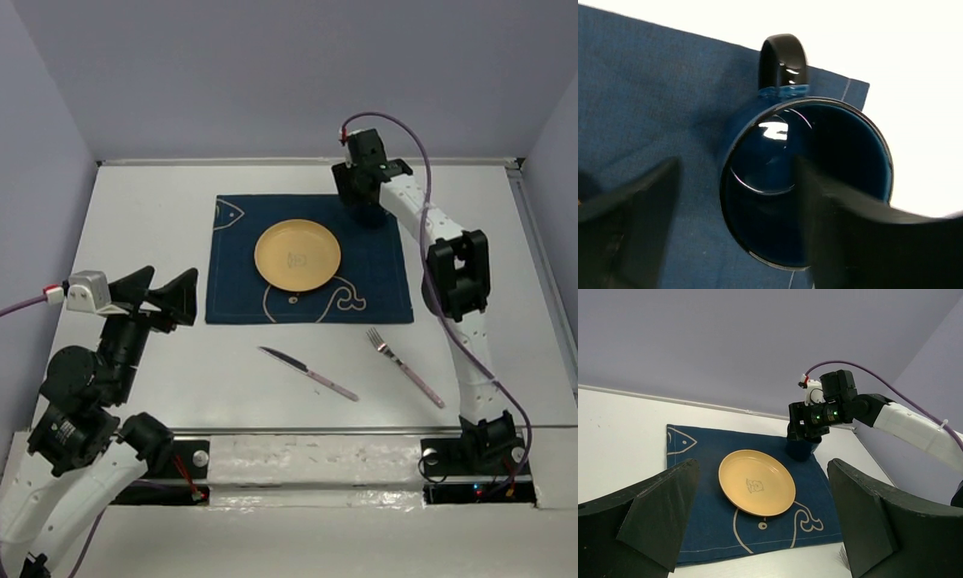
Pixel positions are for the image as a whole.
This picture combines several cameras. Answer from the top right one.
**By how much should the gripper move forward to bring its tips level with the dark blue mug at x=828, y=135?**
2.6 cm

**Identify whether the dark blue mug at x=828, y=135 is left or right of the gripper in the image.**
right

